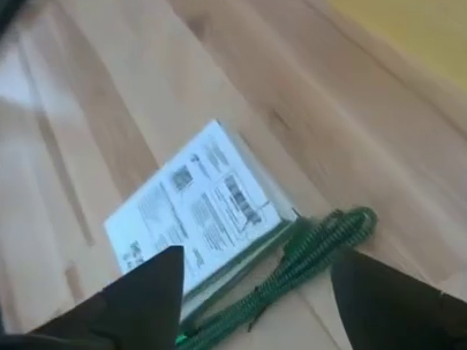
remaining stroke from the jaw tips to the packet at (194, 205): 0.123 meters
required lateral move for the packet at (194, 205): left
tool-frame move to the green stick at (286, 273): 0.024 meters right / 0.060 meters down / 0.088 meters forward
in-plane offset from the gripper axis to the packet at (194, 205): 0.030 meters left / 0.033 meters down
